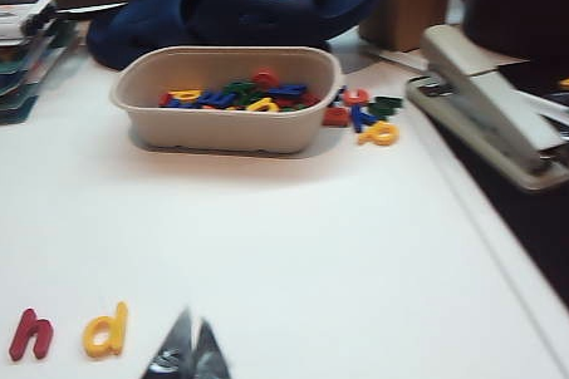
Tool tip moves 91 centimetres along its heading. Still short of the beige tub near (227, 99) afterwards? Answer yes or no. No.
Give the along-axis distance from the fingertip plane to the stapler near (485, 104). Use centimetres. 30.3
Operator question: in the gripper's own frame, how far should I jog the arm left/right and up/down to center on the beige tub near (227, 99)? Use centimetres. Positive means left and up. [1.5, -17.3]
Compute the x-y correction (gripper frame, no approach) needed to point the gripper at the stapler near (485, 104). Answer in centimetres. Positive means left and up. [-17.8, -13.2]
